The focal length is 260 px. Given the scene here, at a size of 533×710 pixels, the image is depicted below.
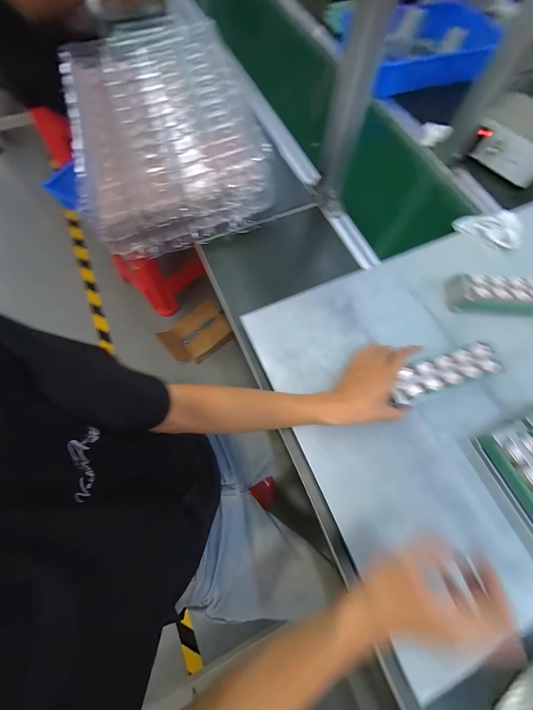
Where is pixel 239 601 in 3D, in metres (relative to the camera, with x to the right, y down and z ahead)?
(-0.052, 0.473, 0.499)

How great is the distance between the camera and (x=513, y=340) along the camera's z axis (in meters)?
0.470

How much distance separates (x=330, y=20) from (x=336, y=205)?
108.4 cm

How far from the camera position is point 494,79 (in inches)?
22.20

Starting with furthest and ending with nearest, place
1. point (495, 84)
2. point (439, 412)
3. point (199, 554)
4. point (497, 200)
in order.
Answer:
point (497, 200) > point (495, 84) > point (199, 554) > point (439, 412)

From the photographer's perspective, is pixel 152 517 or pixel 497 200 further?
pixel 497 200

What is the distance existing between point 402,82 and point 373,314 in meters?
0.772

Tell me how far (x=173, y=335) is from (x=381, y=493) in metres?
1.039

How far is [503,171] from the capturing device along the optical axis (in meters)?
0.653

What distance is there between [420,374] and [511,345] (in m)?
0.224

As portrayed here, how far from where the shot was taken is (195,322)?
1.191 meters

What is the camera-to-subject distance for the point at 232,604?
1.620ft

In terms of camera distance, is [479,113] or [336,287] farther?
[479,113]

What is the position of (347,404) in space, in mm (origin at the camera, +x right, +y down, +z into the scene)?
(113, 69, 365)

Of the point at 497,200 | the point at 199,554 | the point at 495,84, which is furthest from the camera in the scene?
the point at 497,200

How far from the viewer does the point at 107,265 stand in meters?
1.492

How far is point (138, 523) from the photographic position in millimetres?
469

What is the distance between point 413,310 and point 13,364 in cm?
56.2

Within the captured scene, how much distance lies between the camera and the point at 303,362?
448mm

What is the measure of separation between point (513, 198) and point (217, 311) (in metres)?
1.030

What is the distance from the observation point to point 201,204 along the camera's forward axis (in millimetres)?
500

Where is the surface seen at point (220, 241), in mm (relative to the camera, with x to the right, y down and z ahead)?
(-101, -250, 572)

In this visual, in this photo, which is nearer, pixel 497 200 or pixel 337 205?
pixel 337 205
